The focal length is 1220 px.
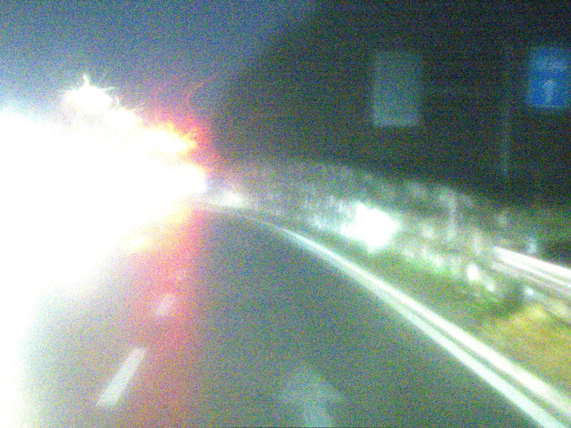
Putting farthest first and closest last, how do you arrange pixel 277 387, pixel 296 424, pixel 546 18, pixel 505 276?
pixel 505 276
pixel 546 18
pixel 277 387
pixel 296 424

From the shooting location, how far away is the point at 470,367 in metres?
10.3

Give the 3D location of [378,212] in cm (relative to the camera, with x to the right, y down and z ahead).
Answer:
(192, -4, 2530)

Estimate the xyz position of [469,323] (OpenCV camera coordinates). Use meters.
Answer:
(1.95, 1.15, 12.93)

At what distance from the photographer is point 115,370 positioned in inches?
396

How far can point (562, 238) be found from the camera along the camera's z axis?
1477 centimetres

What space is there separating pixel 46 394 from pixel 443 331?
5.25m

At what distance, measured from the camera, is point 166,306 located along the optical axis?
15.3m

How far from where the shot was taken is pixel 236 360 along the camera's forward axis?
10.8 m

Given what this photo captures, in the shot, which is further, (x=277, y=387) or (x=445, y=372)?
(x=445, y=372)

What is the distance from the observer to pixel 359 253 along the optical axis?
84.1 ft

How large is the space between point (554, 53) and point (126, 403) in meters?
6.71

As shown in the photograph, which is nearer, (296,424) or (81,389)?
(296,424)

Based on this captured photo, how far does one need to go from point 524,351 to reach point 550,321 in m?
0.34

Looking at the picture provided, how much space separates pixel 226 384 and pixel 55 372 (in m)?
1.56

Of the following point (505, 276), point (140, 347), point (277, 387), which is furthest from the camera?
point (505, 276)

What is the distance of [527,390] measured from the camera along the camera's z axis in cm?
905

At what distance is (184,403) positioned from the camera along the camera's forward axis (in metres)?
8.67

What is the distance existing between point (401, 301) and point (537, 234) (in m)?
2.33

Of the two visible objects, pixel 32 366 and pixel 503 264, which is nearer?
pixel 32 366

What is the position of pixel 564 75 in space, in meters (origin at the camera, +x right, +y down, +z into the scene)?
(2.98, -1.47, 13.02)

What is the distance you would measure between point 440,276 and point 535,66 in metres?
5.70

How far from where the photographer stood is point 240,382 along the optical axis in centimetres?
949
